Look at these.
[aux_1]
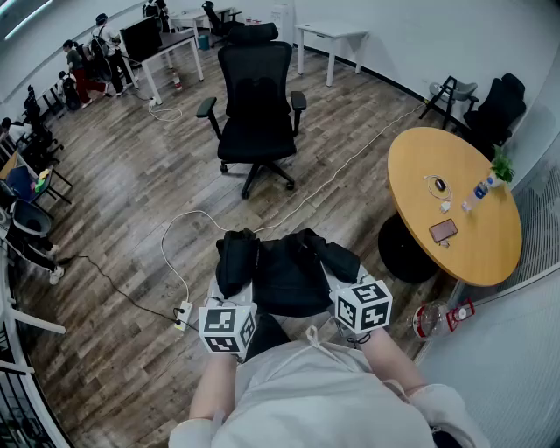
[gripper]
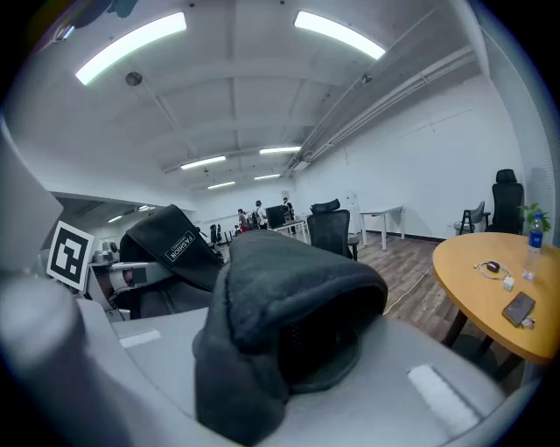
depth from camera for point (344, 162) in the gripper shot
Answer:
3.63m
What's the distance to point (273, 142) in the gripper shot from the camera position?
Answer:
4.37m
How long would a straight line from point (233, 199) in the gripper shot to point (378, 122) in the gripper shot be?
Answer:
5.85m
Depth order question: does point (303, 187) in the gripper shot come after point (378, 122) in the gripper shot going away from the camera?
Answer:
Yes
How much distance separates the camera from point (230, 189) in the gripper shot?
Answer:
5.83m
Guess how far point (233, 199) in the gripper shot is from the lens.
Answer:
5.85m
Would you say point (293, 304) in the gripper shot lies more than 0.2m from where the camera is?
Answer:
No
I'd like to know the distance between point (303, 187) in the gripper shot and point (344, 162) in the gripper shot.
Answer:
2.57m
